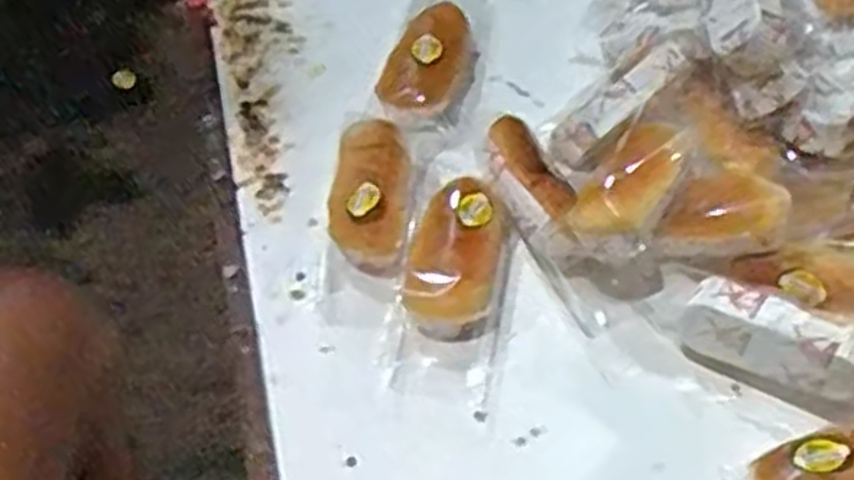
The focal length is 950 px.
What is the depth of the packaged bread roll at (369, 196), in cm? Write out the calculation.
Edge pixels: (382, 118), (364, 272)
Actual span ≈ 13.2 cm
Span in pixels = sqrt((382 - 364)^2 + (272 - 118)^2) = 155 px
Distance from the camera = focal length * actual span / span in pixels = 950 * 13.2 / 155 = 80.9 cm
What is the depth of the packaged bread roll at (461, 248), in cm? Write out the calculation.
Edge pixels: (470, 176), (442, 340)
Actual span ≈ 13.5 cm
Span in pixels = sqrt((470 - 442)^2 + (340 - 176)^2) = 166 px
Distance from the camera = focal length * actual span / span in pixels = 950 * 13.5 / 166 = 77.3 cm
